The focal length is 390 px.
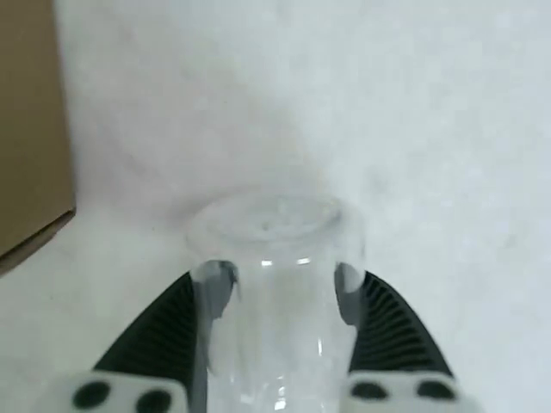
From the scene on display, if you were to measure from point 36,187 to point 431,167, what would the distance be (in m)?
0.122

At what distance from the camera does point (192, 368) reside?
8.7cm

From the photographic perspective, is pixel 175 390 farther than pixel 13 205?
No

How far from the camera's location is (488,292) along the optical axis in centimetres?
14.8

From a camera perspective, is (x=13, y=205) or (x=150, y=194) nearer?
(x=13, y=205)

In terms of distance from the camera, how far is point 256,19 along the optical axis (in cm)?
11.5

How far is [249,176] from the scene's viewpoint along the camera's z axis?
13.2 cm

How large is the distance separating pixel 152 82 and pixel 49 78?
2.9 centimetres

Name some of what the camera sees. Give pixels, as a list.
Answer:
- clear bottle [276,249]

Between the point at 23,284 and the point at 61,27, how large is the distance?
96mm

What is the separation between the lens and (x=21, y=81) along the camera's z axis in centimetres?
10.1

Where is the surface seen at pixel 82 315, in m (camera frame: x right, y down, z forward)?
(-0.079, 0.043, 0.153)

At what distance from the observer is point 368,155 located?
0.129 metres

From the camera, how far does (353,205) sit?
135 mm

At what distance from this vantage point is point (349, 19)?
0.377ft

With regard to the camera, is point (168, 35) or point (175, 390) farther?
point (168, 35)

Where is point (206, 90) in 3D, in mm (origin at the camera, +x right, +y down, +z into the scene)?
(-24, -36, 122)

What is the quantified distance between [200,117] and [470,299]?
0.120 metres
